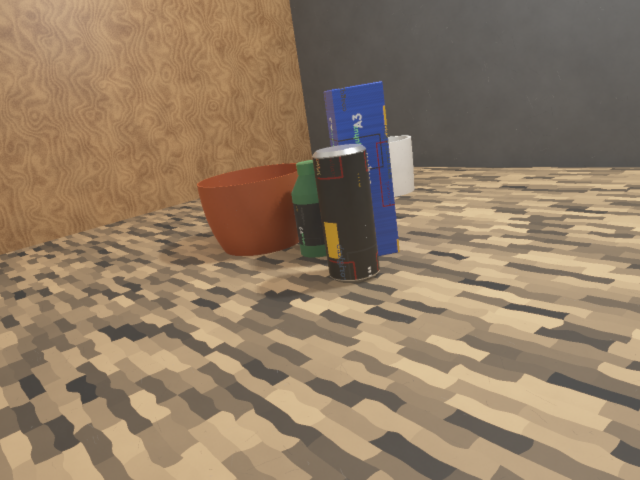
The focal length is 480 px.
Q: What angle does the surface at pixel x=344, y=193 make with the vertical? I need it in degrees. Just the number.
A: 0
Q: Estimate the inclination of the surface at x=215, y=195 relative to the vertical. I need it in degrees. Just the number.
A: 1
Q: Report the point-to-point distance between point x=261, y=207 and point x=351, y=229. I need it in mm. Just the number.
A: 163
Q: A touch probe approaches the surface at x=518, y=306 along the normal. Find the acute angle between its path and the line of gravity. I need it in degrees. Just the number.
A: 0
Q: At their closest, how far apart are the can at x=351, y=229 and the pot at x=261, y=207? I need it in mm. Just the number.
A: 106
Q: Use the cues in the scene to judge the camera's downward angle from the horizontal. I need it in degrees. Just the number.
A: 17
